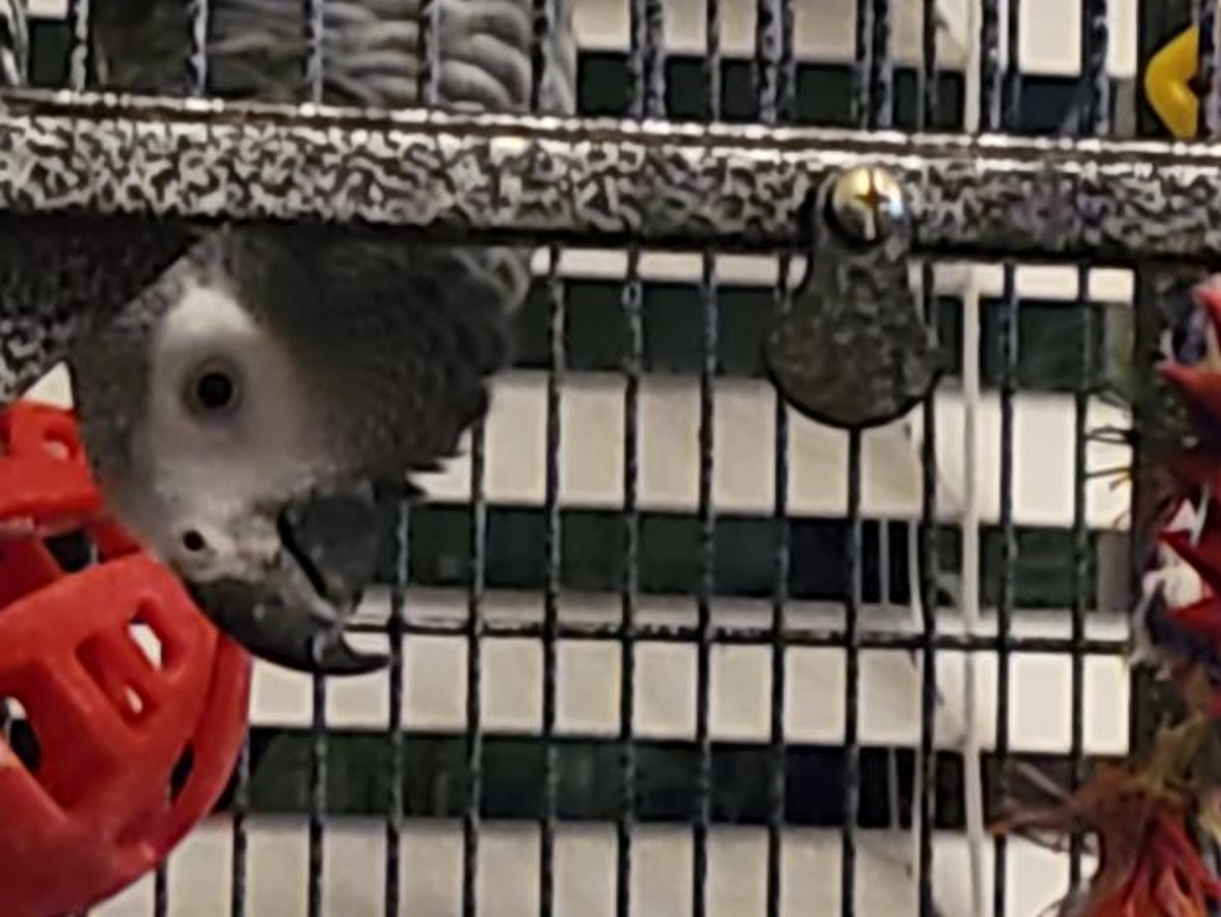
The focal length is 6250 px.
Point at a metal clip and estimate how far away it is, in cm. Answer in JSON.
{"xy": [854, 313], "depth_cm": 90.2}
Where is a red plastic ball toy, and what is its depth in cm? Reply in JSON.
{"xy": [30, 686], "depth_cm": 118.1}
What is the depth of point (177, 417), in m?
1.036
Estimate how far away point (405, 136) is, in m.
0.900
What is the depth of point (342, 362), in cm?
104.7
